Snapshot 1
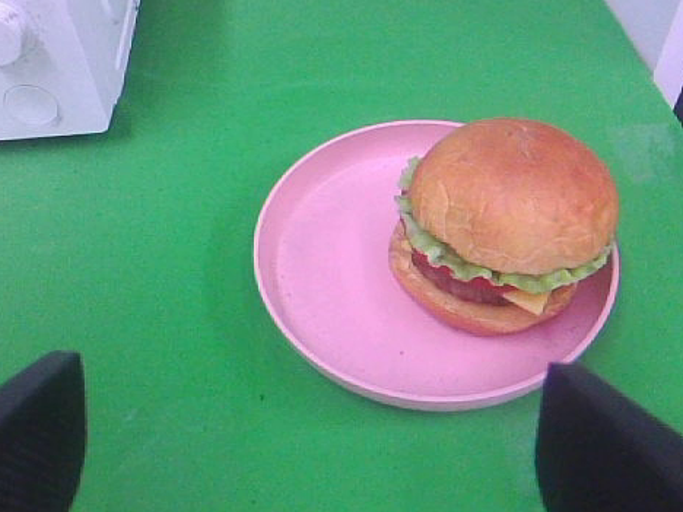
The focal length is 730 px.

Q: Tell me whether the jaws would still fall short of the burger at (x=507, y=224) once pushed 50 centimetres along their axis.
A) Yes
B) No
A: B)
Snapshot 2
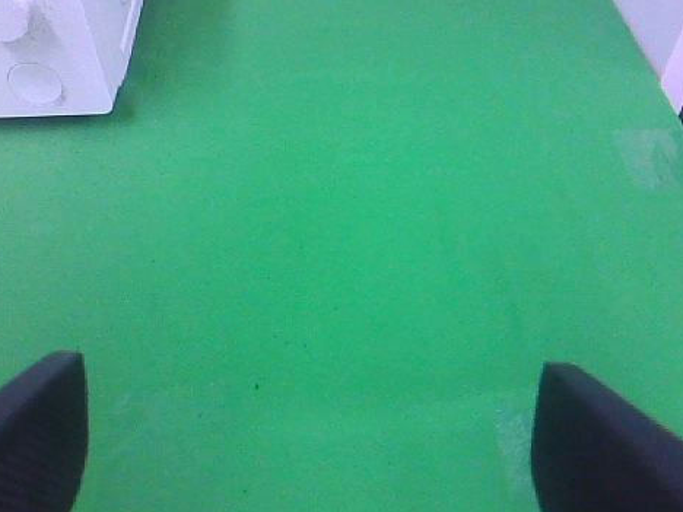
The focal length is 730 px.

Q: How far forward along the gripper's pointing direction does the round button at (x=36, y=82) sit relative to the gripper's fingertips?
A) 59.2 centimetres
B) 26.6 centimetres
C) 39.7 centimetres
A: C)
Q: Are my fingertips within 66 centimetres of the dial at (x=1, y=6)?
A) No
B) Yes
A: B)
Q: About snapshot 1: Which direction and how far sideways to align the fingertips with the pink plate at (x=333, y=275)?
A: right: 1.5 centimetres
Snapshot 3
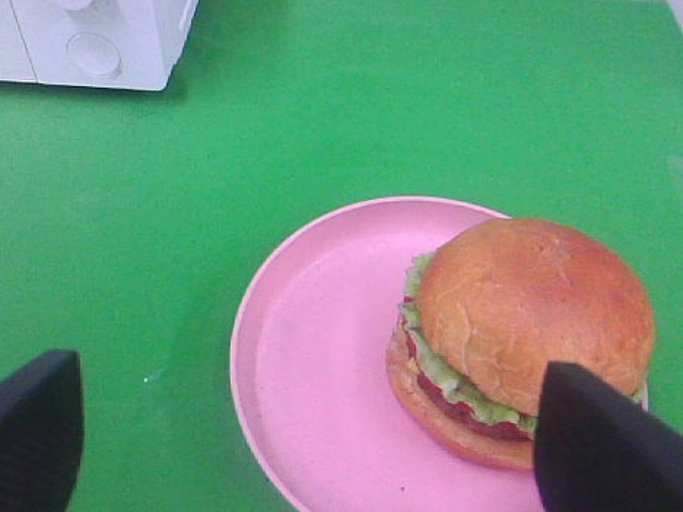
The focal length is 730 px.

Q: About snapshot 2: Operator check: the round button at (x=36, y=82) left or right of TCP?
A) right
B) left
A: B)
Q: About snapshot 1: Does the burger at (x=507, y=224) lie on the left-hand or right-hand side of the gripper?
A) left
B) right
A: B)
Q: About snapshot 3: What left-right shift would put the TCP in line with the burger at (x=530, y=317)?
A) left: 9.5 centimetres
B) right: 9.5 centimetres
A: B)
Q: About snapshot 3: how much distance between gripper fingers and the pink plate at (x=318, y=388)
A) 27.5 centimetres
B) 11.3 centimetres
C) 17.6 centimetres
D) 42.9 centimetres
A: A)
